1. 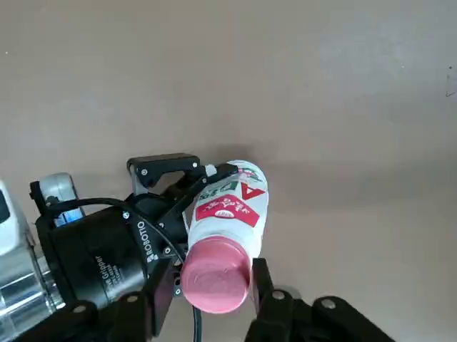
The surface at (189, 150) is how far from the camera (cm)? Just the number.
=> 34.0
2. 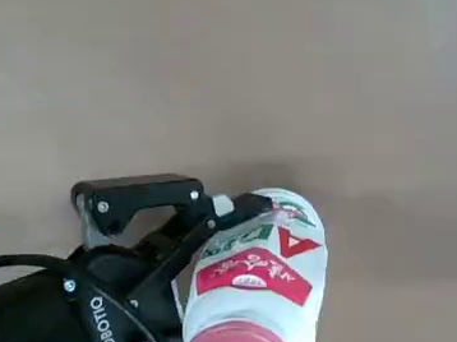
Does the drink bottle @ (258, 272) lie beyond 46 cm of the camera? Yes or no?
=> No
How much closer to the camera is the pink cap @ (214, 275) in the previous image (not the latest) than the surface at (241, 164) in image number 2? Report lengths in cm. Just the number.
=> 18.5
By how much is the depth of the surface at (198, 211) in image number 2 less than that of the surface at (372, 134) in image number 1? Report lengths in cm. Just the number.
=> 6.0
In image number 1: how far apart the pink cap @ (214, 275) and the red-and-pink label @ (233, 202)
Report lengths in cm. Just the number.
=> 6.5
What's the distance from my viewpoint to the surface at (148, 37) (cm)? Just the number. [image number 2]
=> 33.4
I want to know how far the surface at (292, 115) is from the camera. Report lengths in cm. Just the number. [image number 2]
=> 32.4
